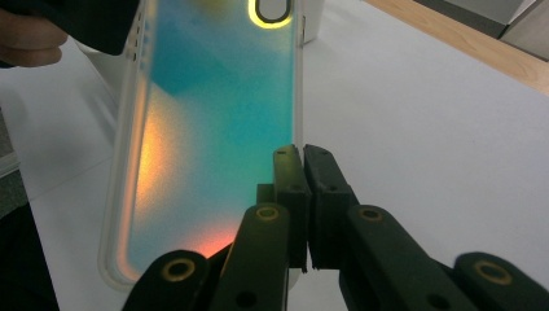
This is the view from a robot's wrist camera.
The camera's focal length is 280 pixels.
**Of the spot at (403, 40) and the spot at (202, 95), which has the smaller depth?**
the spot at (202, 95)

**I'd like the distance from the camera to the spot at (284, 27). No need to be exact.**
172 mm

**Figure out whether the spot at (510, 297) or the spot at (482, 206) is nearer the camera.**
the spot at (510, 297)

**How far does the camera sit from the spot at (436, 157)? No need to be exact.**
275 mm

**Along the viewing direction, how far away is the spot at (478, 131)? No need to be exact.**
293 mm

